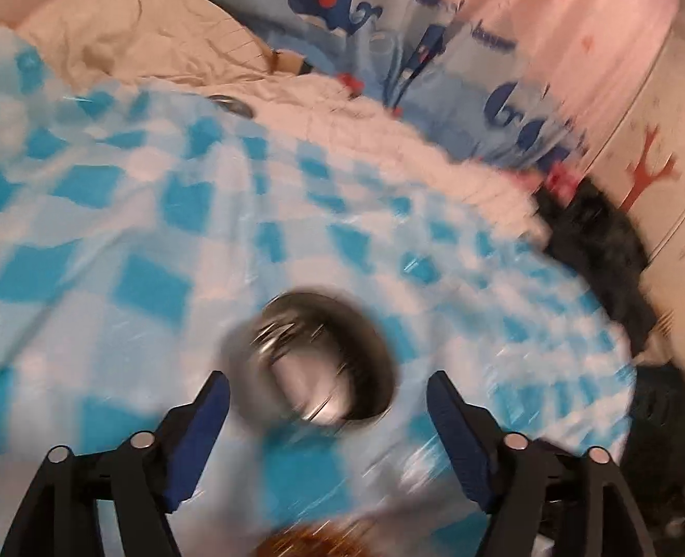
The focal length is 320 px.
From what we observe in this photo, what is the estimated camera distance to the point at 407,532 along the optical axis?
16.4 centimetres

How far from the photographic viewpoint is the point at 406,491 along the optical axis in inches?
6.80

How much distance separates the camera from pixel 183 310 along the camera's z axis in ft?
0.655

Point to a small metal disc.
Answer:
(230, 105)

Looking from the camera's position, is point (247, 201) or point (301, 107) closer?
point (247, 201)

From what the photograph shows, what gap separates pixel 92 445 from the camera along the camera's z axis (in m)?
0.106

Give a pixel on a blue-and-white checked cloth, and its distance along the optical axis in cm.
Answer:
(121,246), 17.6 cm

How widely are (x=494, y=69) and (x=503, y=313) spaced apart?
85.0 centimetres

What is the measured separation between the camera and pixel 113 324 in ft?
0.469

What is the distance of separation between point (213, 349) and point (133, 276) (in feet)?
0.237

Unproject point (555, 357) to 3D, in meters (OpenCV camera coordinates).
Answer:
(0.333, 0.118, 0.409)

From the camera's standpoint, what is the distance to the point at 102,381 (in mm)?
125

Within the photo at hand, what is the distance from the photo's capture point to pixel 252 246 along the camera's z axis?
26.9 centimetres

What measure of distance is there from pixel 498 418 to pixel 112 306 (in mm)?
316

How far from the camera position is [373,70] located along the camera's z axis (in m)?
0.829

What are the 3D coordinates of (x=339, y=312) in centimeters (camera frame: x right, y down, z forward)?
(-0.2, 2.3, 22.0)

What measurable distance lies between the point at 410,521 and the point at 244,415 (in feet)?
0.445

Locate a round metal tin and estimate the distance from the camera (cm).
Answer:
(324, 360), 20.6 cm

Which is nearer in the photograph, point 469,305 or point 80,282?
point 80,282

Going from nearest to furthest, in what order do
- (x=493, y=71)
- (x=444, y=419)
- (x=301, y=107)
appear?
(x=444, y=419) → (x=301, y=107) → (x=493, y=71)
